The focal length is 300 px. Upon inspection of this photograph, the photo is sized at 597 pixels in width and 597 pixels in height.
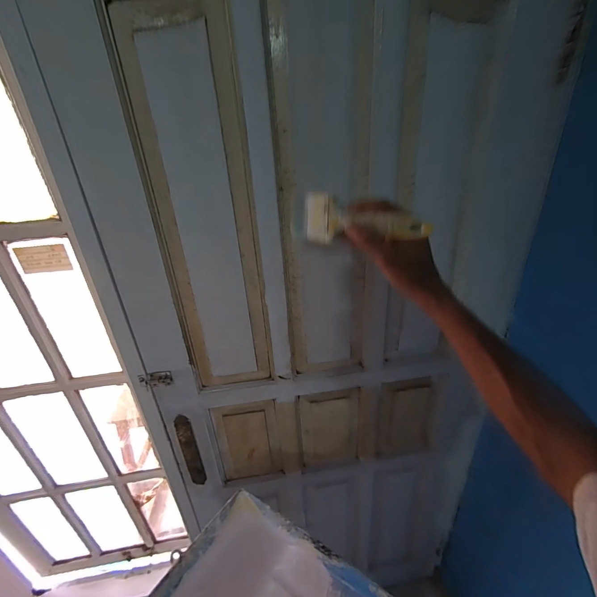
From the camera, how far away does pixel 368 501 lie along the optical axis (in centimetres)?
96.8

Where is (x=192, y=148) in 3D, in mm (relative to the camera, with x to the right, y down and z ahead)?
(-178, -252, 498)

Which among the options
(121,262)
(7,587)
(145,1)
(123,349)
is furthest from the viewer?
(7,587)

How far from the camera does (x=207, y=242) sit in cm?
56.4

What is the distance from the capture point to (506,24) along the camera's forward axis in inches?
18.99

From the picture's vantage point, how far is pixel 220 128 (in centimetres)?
49.2

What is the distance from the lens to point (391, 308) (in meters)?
0.68

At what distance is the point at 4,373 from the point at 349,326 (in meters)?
0.91

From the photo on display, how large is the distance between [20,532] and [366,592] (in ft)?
4.01

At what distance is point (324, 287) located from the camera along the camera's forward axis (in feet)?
2.04

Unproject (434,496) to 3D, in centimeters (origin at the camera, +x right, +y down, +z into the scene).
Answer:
(46.5, 67.5, 101.5)

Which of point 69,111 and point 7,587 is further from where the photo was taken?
point 7,587

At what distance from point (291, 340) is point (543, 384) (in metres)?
0.46

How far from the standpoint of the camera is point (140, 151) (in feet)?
1.61

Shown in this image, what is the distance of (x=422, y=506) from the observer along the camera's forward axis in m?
1.03

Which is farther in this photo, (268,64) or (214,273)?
(214,273)

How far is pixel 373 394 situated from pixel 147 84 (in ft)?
2.60

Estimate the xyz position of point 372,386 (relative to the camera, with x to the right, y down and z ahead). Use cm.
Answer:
(19.2, 22.9, 77.2)

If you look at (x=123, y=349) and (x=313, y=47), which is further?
(x=123, y=349)

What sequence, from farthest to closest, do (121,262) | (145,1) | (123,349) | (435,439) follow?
(435,439)
(123,349)
(121,262)
(145,1)

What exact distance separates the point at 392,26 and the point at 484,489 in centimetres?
132.9

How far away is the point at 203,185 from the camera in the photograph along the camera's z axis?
52.6cm

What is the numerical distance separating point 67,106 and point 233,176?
256mm
